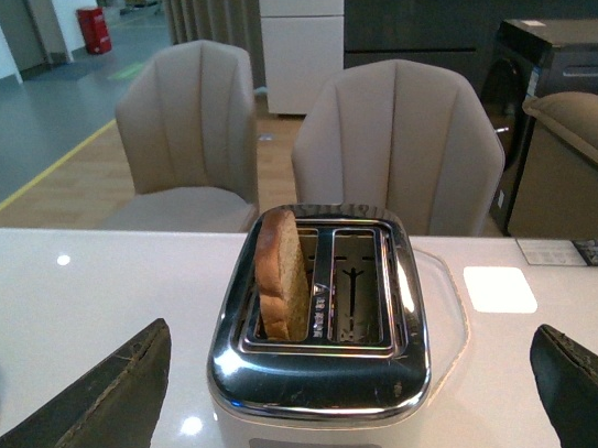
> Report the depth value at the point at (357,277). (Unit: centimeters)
45.1 centimeters, roughly.
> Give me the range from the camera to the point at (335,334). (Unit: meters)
Maybe 0.326 meters.
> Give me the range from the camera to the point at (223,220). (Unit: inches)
Looks like 53.2 inches.
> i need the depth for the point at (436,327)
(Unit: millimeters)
Looks like 563 millimeters.
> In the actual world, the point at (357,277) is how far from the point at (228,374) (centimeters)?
The distance is about 20.1 centimeters.
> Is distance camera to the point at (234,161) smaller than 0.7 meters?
No.
